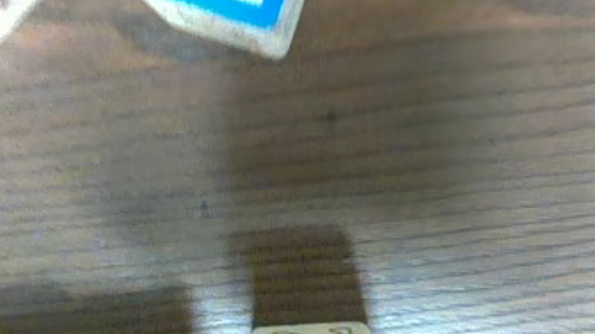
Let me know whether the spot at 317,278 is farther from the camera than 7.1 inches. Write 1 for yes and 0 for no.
0
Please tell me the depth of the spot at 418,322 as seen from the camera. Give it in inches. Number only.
5.6
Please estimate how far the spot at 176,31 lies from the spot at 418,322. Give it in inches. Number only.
3.7
